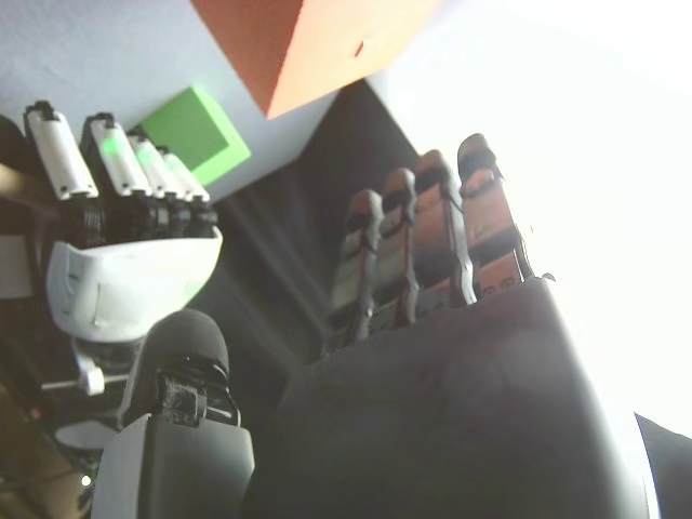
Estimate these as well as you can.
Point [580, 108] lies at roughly 20 inches from the camera.
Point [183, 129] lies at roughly 13 inches from the camera.
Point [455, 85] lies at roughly 23 inches from the camera.
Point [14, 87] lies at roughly 8 inches from the camera.
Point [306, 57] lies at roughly 7 inches from the camera.
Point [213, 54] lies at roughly 12 inches from the camera.
